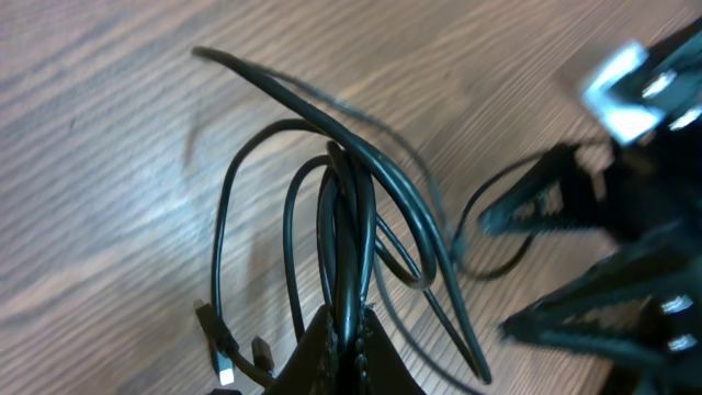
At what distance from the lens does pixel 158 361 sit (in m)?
0.206

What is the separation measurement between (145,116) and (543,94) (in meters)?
0.383

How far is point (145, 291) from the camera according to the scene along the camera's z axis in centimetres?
21.0

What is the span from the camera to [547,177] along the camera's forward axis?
9.20 inches

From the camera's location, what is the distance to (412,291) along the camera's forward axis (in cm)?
28.0

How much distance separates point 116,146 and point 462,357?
11.48 inches

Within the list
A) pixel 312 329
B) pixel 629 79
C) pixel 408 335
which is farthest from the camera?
pixel 408 335

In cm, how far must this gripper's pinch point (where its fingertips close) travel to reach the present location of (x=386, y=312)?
18.3

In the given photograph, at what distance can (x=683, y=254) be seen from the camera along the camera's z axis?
128 millimetres

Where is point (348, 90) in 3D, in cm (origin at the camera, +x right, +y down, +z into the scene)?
(-0.3, -8.8, 29.1)

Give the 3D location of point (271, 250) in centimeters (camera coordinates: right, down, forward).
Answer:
(-5.5, 3.6, 24.3)

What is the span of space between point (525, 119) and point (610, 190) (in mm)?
168

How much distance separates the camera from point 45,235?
197 mm

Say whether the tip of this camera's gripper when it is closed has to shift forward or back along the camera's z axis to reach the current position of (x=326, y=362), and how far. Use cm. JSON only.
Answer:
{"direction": "back", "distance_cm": 3.1}

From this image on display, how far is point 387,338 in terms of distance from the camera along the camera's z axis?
7.4 centimetres

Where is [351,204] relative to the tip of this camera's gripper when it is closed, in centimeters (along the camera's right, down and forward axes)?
(0.1, -3.2, 0.3)

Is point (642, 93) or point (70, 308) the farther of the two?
point (70, 308)

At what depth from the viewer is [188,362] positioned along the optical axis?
0.695 ft

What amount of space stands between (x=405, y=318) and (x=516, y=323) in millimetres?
118

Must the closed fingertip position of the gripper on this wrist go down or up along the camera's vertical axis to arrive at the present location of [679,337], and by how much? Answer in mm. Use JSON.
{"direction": "down", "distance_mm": 23}

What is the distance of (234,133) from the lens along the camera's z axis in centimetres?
24.9

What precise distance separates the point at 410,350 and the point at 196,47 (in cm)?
27.1

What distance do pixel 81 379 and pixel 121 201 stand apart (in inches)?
3.90

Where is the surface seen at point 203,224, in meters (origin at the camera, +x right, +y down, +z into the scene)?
(-0.096, 0.017, 0.230)

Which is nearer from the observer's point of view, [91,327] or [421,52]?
[91,327]

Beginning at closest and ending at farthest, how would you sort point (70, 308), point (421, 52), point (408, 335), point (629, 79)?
point (629, 79), point (70, 308), point (408, 335), point (421, 52)
